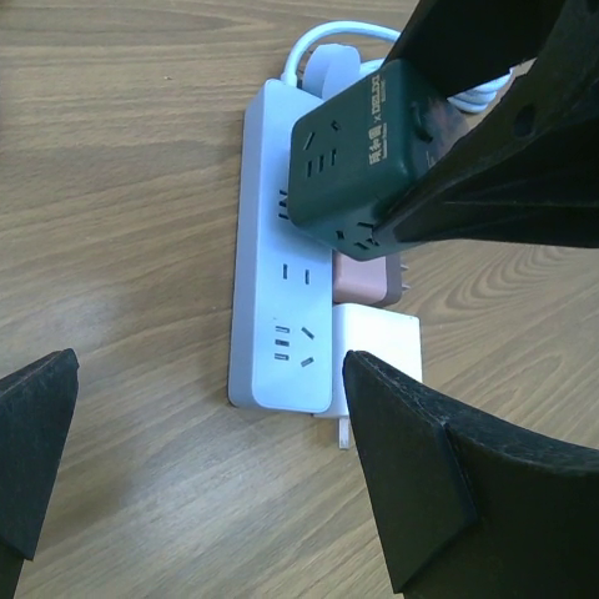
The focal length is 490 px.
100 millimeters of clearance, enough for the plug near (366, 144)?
Yep

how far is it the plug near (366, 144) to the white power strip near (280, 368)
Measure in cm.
Taking depth into account, the plug near (366, 144) and the white power strip near (280, 368) are 10.0 centimeters apart.

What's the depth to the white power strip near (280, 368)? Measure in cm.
The white power strip near (280, 368) appears at a camera distance of 21.8 centimeters.

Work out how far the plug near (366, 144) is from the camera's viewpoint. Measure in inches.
The plug near (366, 144) sits 7.0 inches from the camera.

